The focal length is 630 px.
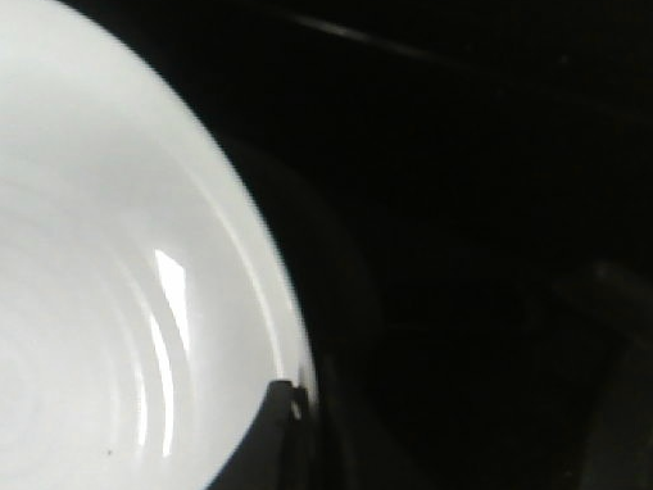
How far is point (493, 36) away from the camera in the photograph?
15.8 centimetres

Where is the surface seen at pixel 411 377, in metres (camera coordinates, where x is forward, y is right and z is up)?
(0.153, 0.020, -0.032)

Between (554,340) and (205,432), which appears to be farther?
(554,340)

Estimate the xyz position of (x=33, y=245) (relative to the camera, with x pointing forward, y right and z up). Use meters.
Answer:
(0.131, -0.061, 0.000)

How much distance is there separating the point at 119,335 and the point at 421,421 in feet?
0.240

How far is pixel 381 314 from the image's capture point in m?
0.156

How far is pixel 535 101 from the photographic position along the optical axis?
154mm

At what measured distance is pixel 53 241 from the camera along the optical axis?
129 mm

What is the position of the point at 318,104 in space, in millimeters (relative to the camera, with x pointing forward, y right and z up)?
(165, -2, 36)

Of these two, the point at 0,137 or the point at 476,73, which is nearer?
the point at 0,137

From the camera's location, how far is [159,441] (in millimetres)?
127

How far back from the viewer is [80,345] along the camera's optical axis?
13.0cm

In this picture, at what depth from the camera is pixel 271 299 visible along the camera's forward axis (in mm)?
118

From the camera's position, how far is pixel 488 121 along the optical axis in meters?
0.156

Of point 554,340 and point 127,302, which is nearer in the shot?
point 127,302

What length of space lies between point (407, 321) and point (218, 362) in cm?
5.2

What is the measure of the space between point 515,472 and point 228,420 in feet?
0.225

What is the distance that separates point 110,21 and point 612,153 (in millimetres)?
137

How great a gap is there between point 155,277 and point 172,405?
0.026m

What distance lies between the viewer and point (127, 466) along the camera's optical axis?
0.128 metres

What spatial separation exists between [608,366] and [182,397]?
0.090m
